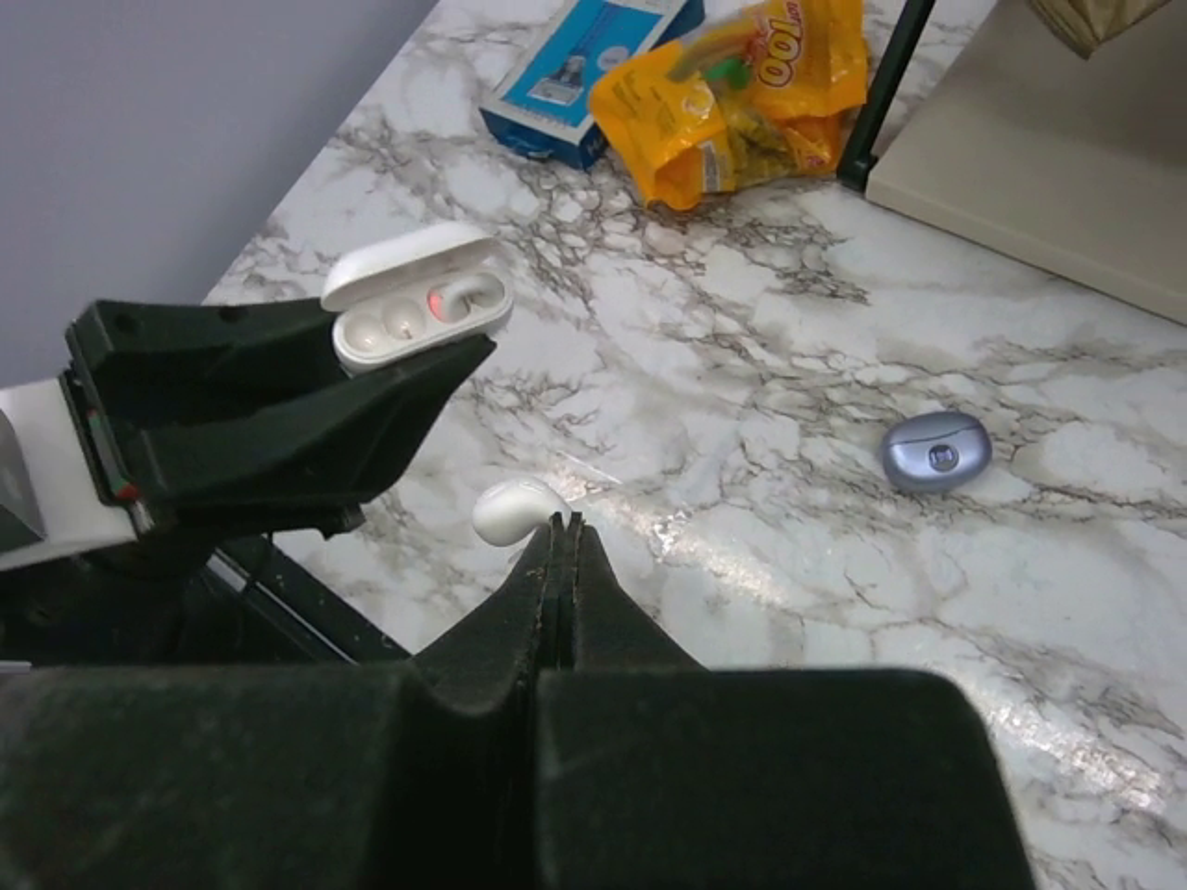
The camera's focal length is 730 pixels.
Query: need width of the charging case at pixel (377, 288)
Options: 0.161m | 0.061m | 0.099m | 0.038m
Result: 0.038m
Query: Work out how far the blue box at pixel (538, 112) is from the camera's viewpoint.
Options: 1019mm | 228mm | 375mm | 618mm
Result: 618mm
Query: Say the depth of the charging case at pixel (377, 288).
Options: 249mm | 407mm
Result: 249mm
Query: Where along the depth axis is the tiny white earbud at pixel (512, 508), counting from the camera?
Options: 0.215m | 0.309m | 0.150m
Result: 0.150m
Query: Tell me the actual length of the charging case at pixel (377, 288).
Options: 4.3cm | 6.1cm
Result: 6.1cm
